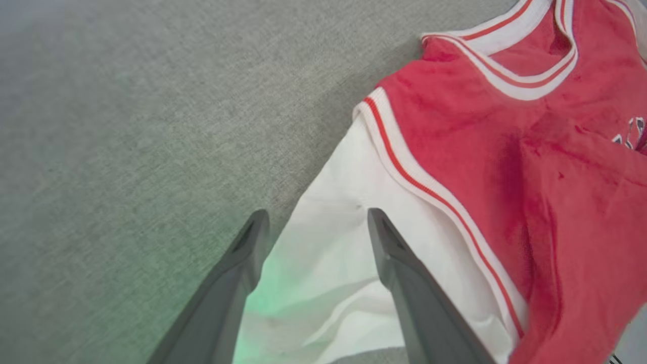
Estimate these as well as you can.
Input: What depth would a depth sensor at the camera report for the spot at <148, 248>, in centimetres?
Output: Approx. 11.0 centimeters
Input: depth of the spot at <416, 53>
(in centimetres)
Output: Approx. 16.4 centimeters
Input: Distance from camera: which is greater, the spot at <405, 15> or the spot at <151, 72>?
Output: The spot at <405, 15>
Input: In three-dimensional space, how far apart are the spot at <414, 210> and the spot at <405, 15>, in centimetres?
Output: Approx. 13.2 centimeters
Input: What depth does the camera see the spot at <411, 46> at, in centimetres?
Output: Approx. 16.3 centimeters
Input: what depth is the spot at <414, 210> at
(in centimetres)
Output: Approx. 13.2 centimeters
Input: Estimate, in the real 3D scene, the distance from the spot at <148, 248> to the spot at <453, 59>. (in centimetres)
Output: Approx. 19.1 centimeters
